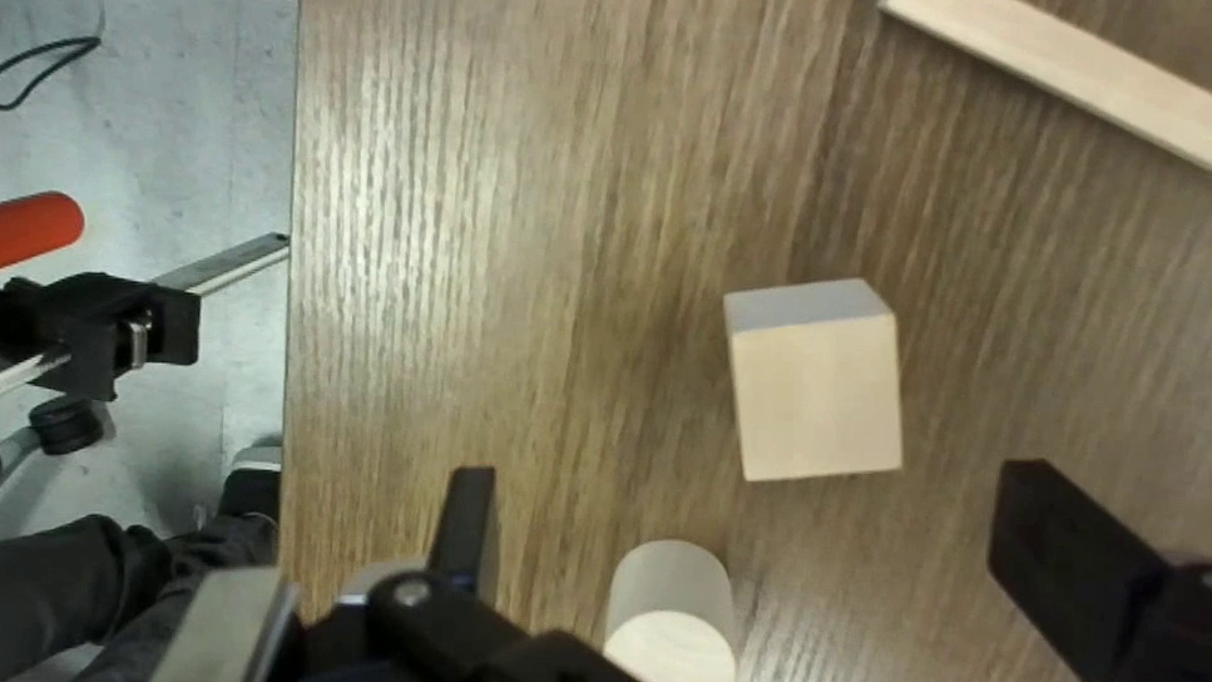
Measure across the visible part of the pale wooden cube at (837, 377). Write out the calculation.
Actual size: about 2.9 cm
Edge pixels: (734, 388), (898, 371)
Size in the image = sqrt((898 - 734)^2 + (388 - 371)^2) = 165 px
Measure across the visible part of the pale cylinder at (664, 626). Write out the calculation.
Actual size: about 2.7 cm
Edge pixels: (606, 626), (732, 626)
Size in the image = 732 - 606 = 126 px
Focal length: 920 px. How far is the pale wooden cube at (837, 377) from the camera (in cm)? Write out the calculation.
Distance = focal length * actual size / size in the image = 920 * 2.9 / 165 = 16.2 cm
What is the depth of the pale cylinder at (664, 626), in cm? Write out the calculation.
Distance = focal length * actual size / size in the image = 920 * 2.7 / 126 = 19.7 cm
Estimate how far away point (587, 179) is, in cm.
19.2
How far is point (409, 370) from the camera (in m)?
0.21
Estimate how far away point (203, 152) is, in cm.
95.0
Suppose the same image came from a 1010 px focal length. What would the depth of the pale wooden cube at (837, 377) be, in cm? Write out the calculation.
Distance = focal length * actual size / size in the image = 1010 * 2.9 / 165 = 17.8 cm
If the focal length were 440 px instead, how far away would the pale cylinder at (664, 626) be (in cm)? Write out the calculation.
Distance = focal length * actual size / size in the image = 440 * 2.7 / 126 = 9.4 cm
